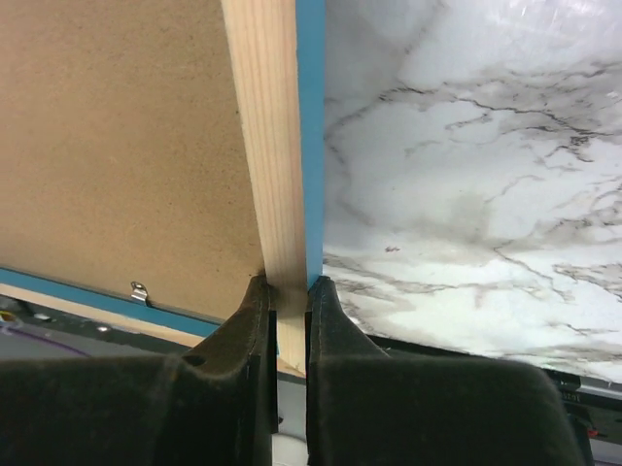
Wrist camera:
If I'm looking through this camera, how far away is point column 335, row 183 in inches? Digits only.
6.9
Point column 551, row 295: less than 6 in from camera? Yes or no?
no
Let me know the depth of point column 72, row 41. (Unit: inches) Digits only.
4.5
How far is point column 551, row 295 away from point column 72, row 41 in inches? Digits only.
9.5
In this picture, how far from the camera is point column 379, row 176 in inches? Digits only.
6.6
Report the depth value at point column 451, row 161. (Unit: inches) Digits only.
6.0
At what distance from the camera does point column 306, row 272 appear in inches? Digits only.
4.8
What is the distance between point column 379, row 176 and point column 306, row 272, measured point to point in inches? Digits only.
2.6
